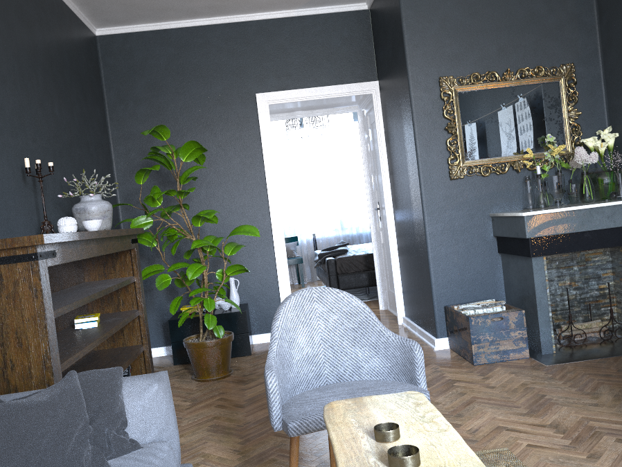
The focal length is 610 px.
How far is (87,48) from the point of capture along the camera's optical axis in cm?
519

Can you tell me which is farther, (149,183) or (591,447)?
(149,183)

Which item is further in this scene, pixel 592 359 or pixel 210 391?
pixel 210 391

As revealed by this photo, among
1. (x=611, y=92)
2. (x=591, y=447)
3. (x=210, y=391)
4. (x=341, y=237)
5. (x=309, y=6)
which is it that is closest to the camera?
(x=591, y=447)

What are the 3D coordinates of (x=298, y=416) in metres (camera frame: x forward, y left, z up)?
(2.21, 0.05, -0.66)

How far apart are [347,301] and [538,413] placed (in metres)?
1.24

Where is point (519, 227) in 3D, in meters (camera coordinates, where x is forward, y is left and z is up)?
(4.15, -1.41, 0.04)

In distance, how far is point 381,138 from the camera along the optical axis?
5692 mm

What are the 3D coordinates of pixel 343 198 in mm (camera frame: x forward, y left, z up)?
(10289, -539, 586)

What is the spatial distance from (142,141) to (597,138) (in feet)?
12.5

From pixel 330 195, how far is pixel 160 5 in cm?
553

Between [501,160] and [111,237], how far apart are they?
2.85 metres

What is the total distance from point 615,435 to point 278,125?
817 cm

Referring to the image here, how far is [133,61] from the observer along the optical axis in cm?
556

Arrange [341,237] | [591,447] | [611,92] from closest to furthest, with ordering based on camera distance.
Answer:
[591,447]
[611,92]
[341,237]

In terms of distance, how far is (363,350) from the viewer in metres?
2.59

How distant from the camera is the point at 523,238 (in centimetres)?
411

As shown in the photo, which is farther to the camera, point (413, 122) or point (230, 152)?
point (230, 152)

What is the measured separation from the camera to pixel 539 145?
465cm

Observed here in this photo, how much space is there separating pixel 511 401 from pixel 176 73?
401cm

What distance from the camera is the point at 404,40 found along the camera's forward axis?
4.58m

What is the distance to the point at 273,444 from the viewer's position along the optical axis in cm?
308

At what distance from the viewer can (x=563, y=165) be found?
180 inches
